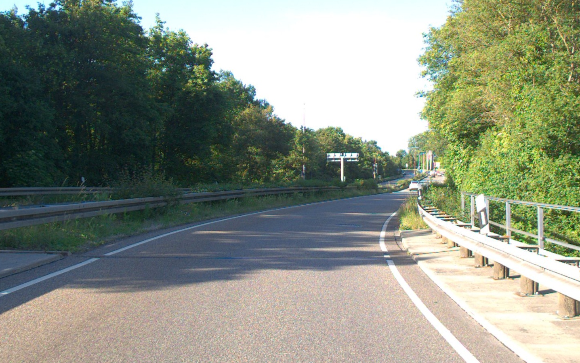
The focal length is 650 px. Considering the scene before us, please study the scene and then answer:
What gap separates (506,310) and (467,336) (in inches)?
46.7

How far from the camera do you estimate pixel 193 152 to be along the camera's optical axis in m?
49.2

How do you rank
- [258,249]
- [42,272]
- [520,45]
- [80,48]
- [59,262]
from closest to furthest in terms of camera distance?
[42,272] < [59,262] < [258,249] < [520,45] < [80,48]

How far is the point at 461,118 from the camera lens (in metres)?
31.7

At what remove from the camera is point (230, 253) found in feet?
41.3

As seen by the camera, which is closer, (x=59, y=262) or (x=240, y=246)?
(x=59, y=262)

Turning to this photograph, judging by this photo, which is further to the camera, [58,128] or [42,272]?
[58,128]

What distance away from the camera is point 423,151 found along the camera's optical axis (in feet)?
219

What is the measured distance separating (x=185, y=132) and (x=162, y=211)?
31.0 meters

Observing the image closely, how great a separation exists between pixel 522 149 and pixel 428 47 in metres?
15.5

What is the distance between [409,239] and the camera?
53.4 feet

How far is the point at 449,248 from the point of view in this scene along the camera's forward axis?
13.8 metres

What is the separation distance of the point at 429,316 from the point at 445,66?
90.9ft

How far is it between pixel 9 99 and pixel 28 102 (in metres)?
1.73

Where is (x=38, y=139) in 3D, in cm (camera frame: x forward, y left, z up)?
(3234, 1263, 200)

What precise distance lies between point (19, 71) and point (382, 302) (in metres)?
27.4

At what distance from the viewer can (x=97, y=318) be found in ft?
21.9

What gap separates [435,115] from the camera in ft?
121

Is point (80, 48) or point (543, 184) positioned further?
point (80, 48)

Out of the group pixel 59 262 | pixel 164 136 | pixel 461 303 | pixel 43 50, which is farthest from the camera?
pixel 164 136

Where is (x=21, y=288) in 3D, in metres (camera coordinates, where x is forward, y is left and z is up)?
(8.05, 3.36, -1.27)

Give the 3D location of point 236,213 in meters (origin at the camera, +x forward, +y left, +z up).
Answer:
(24.73, 2.06, -1.14)

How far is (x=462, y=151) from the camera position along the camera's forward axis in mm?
38444
